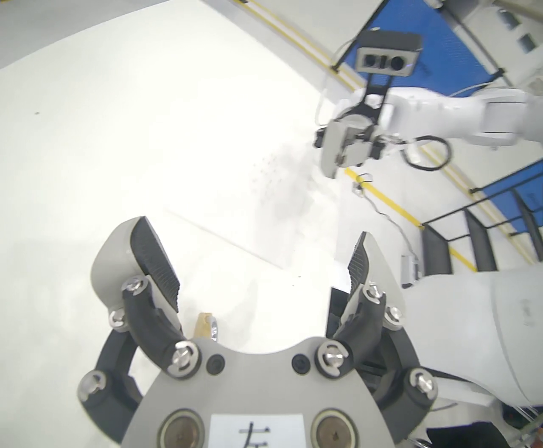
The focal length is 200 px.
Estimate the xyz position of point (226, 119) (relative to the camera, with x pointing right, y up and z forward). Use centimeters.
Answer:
(-7.1, 20.1, 38.6)

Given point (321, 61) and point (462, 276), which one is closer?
point (462, 276)

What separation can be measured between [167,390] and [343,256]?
145.3 cm

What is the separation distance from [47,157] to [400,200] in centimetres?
248.5

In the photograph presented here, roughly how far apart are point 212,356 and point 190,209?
0.249m

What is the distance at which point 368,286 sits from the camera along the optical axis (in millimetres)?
86

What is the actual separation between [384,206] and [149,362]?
6.927 ft

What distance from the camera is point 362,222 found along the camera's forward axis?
1.629m

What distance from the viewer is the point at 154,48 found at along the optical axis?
368 millimetres

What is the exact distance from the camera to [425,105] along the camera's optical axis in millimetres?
310

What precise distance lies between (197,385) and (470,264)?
3.401 metres

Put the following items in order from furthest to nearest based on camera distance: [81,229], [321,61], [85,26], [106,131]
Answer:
[321,61] > [85,26] > [106,131] > [81,229]

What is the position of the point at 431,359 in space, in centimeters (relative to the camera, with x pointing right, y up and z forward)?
(29.9, -24.2, 33.9)

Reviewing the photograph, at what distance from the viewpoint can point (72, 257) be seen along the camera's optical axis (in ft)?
0.669

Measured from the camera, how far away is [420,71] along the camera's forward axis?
2378mm

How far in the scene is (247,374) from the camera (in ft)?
0.184

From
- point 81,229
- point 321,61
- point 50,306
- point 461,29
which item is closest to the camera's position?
point 50,306

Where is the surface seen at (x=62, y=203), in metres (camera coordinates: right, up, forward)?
(-0.227, 0.024, 0.216)

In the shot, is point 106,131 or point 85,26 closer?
point 106,131

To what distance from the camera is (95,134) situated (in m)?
0.261

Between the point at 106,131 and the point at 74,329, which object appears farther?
the point at 106,131

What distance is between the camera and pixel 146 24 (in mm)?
382

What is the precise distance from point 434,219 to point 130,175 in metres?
2.614
